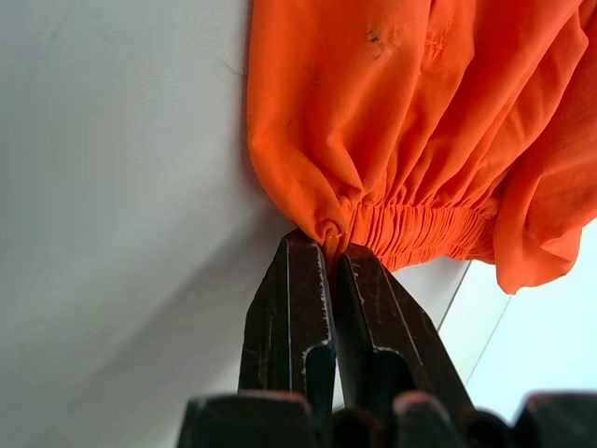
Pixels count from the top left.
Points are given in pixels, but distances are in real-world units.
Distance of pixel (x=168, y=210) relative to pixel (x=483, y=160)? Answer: 11 centimetres
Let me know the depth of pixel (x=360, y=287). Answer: 7 centimetres
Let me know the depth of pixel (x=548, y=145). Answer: 14 centimetres
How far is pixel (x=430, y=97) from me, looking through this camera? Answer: 10 centimetres
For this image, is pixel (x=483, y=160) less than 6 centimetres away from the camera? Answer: No
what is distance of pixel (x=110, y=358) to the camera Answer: 8 centimetres
